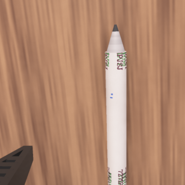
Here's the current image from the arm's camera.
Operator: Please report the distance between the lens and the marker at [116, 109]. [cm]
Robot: 19.3cm
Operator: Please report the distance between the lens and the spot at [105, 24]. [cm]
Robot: 19.2cm
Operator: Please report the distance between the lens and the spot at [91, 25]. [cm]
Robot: 19.2cm
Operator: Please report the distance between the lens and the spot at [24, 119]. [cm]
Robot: 21.4cm
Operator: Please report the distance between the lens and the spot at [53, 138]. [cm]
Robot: 21.8cm
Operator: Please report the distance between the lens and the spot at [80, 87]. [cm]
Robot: 20.6cm
